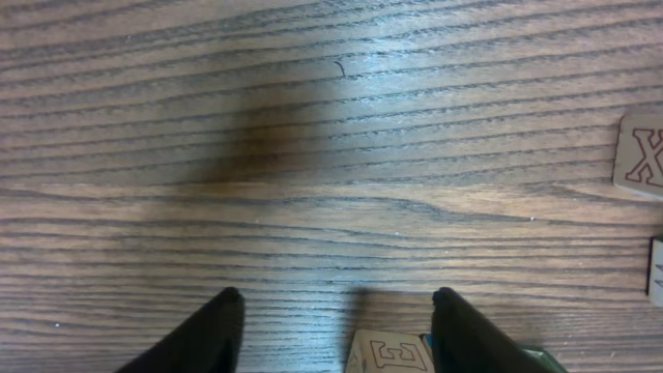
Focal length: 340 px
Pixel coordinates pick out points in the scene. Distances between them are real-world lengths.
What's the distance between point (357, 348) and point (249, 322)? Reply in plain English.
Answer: My estimate is 1.8 in.
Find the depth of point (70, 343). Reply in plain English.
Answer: 5.4 in from the camera.
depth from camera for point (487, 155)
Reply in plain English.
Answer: Depth: 5.2 in.
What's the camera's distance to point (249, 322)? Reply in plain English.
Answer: Its depth is about 5.6 in.
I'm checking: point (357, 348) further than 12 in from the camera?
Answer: No.
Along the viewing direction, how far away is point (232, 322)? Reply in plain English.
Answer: It's roughly 3.4 in from the lens.
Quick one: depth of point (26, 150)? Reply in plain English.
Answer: It's about 4.7 in away.
